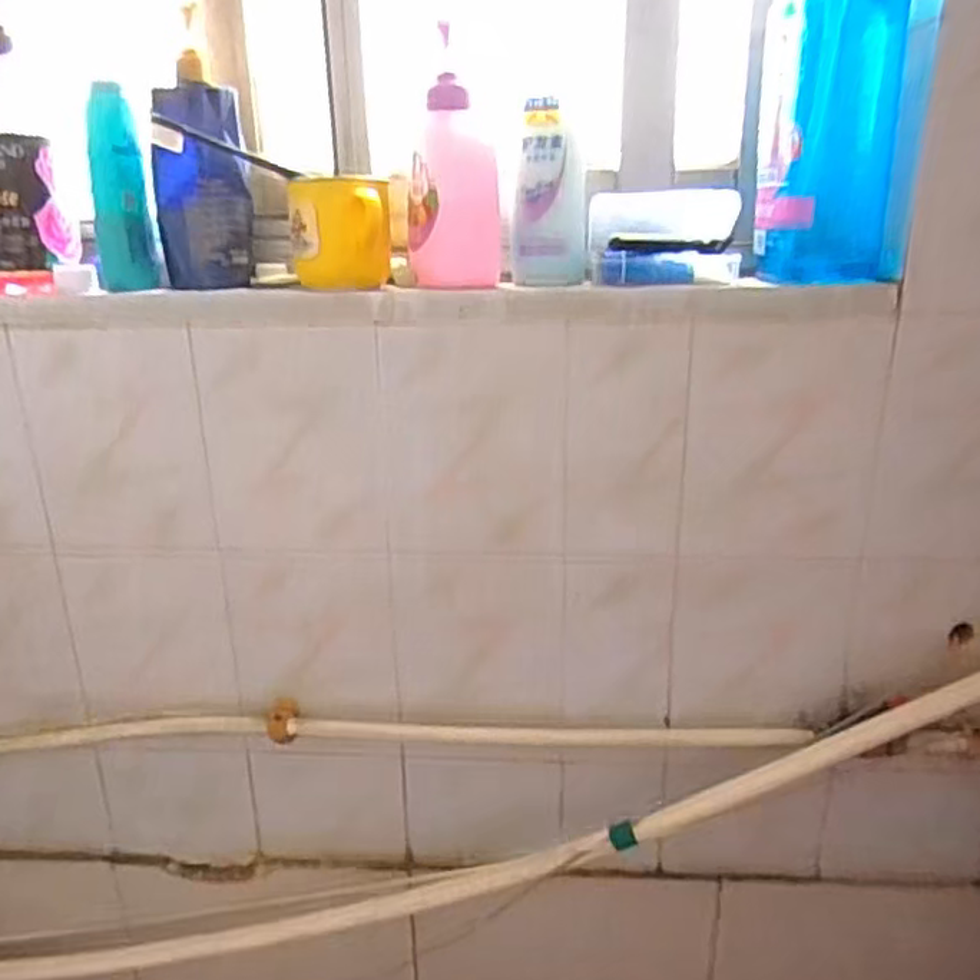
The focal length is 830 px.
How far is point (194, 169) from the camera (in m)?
0.648
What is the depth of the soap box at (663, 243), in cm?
65.9
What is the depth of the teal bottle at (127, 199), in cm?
67.4
